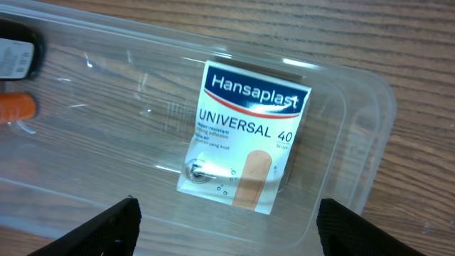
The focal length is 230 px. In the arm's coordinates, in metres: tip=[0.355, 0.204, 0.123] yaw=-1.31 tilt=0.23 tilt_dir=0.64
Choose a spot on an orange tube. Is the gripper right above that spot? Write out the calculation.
Orange tube: pixel (18, 103)
Going straight down, the gripper lands at: (235, 150)
Offset right in the picture ≈ -0.210 m
Offset up in the picture ≈ 0.027 m
Picture right, in the arm's axes = (cos(yaw), sin(yaw)) = (cos(-1.31), sin(-1.31)) = (0.258, -0.966)
Picture up, in the arm's axes = (-sin(yaw), cos(yaw)) = (0.966, 0.258)
Move = offset right × picture right + offset up × picture up = -0.210 × (0.258, -0.966) + 0.027 × (0.966, 0.258) = (-0.028, 0.210) m
Target = tip + move = (0.355, 0.204) + (-0.028, 0.210) = (0.327, 0.414) m
Length of the move = √((-0.028)² + 0.210²) = 0.212 m
Lined up (within 0.02 m)? 0.212 ≥ 0.02, so no
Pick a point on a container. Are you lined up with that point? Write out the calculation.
Container: pixel (97, 152)
Going straight down, the gripper lands at: (235, 150)
Offset right in the picture ≈ -0.145 m
Offset up in the picture ≈ -0.024 m
Picture right, in the arm's axes = (cos(yaw), sin(yaw)) = (cos(-1.31), sin(-1.31)) = (0.258, -0.966)
Picture up, in the arm's axes = (-sin(yaw), cos(yaw)) = (0.966, 0.258)
Move = offset right × picture right + offset up × picture up = -0.145 × (0.258, -0.966) + (-0.024) × (0.966, 0.258) = (-0.061, 0.134) m
Target = tip + move = (0.355, 0.204) + (-0.061, 0.134) = (0.294, 0.338) m
Length of the move = √((-0.061)² + 0.134²) = 0.147 m
Lined up (within 0.02 m)? 0.147 ≥ 0.02, so no
